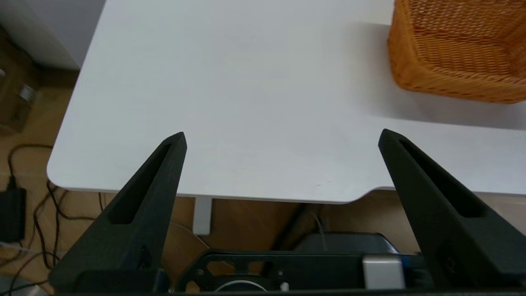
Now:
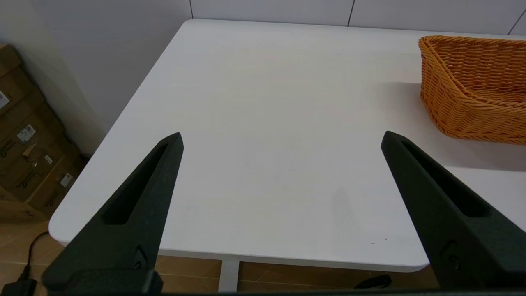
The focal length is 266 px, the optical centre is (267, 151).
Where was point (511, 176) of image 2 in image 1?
[438, 128]
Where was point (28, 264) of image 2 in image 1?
[11, 174]
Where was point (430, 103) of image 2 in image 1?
[391, 55]
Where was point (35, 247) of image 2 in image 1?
[13, 160]
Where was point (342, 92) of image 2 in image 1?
[314, 34]
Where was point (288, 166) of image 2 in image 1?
[257, 116]
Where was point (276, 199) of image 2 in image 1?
[245, 148]
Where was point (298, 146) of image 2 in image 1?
[267, 96]
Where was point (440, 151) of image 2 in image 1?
[390, 103]
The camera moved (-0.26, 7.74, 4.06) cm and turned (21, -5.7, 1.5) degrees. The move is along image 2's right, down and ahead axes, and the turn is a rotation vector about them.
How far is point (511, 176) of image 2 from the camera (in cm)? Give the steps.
In image 1: (438, 128)
Lens distortion: small
With the camera's turn undone = (438, 128) rotated by (-21, 5.7, -1.5) degrees = (486, 224)
Parallax in y = 224 − 176 = 48 px
Pixels from centre = 224 − 151 = 73 px
Depth = (focal length × move down − pixels from centre × move ahead) / parallax = (266 × 7.74 − 73 × 4.06) / 48 = (2058.84 − 296.38) / 48 = 1762.46 / 48 = 36.7 cm
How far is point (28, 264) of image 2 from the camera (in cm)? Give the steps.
In image 1: (11, 174)
Lens distortion: small
With the camera's turn undone = (11, 174) rotated by (-21, 5.7, -1.5) degrees = (37, 280)
Parallax in y = 280 − 264 = 16 px
Pixels from centre = 280 − 151 = 129 px
Depth = (focal length × move down − pixels from centre × move ahead) / parallax = (266 × 7.74 − 129 × 4.06) / 16 = (2058.84 − 523.74) / 16 = 1535.1 / 16 = 95.9 cm
